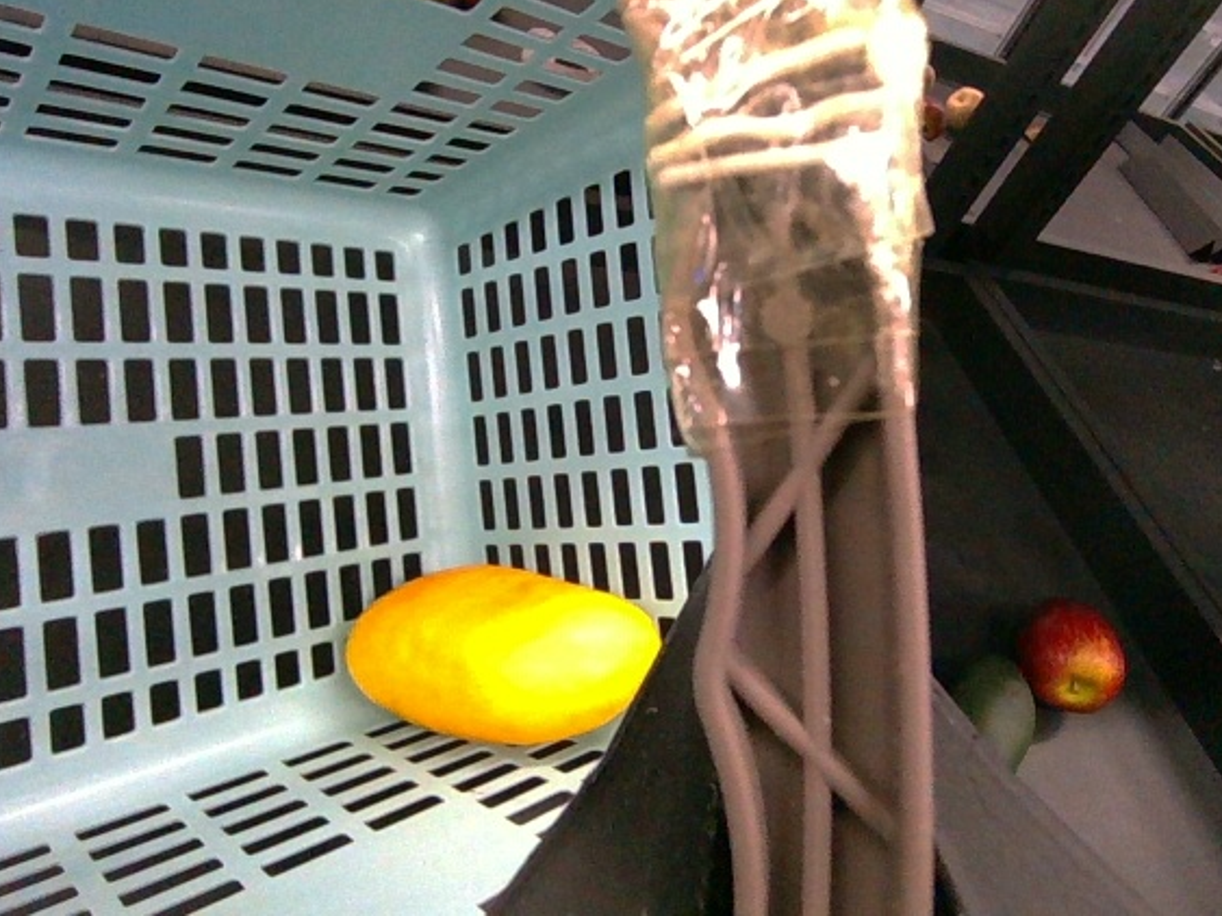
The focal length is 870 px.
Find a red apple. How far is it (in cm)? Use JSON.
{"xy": [1071, 660], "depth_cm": 69.6}
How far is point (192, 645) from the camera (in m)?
0.289
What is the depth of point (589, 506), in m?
0.316
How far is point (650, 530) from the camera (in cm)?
30.3
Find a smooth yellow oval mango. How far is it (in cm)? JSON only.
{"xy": [489, 654], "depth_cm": 27.3}
